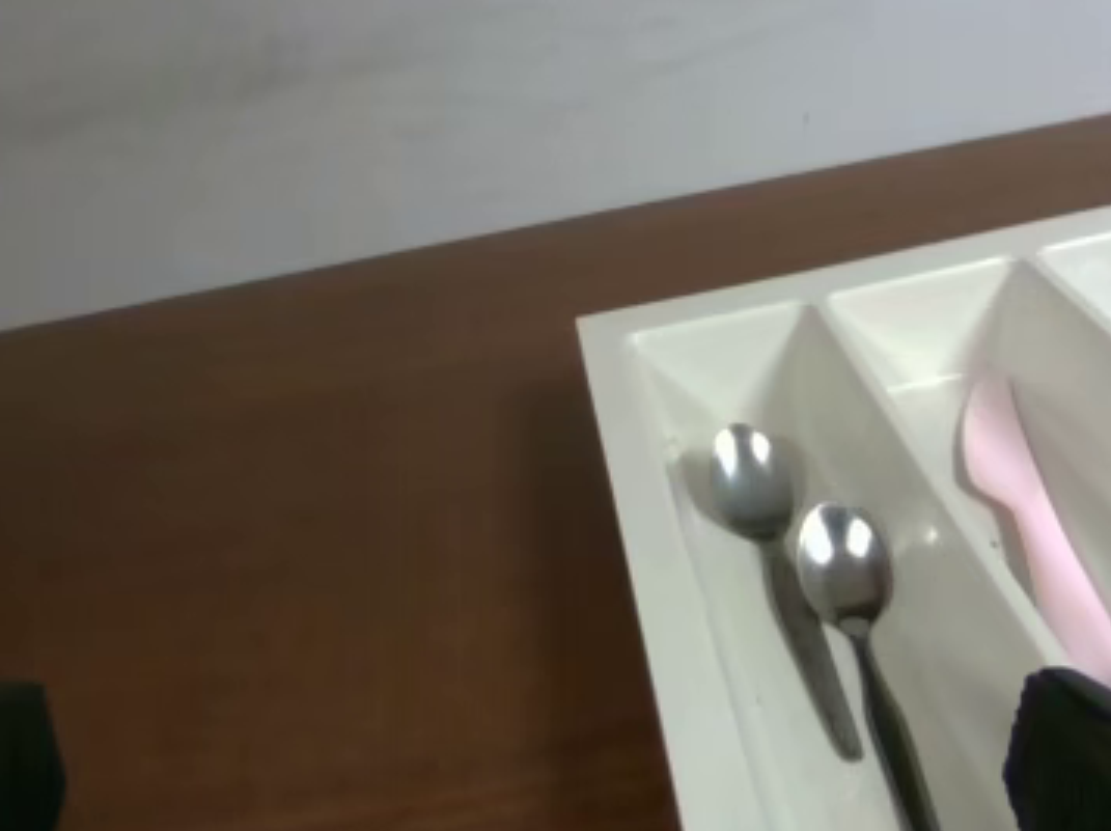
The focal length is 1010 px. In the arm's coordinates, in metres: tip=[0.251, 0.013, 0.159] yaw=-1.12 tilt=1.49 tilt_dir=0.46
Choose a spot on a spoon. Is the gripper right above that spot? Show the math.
Spoon: at (838, 543)
Spot straight below the gripper: below the image
Offset right in the image ~ 0.066 m
Offset up in the image ~ 0.175 m
Image right, in the arm's axes = (cos(yaw), sin(yaw)) = (cos(-1.12), sin(-1.12)) = (0.436, -0.900)
Image up, in the arm's axes = (-sin(yaw), cos(yaw)) = (0.900, 0.436)
Move = offset right * image right + offset up * image up = 0.066 * (0.436, -0.900) + 0.175 * (0.900, 0.436) = (0.186, 0.017) m
Target = tip + move = (0.251, 0.013) + (0.186, 0.017) = (0.437, 0.030) m
Length of the move = sqrt(0.186**2 + 0.017**2) = 0.187 m
Lined up (within 0.02 m)? 0.187 >= 0.02, so no
